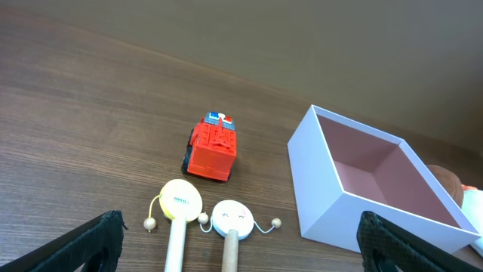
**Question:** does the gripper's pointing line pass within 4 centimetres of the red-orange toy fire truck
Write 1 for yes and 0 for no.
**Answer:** 0

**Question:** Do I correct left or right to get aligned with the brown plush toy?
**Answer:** right

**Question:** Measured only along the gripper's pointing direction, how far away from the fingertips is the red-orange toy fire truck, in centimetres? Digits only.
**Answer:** 16.8

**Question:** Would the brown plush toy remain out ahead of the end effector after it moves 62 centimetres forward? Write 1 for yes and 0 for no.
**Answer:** 0

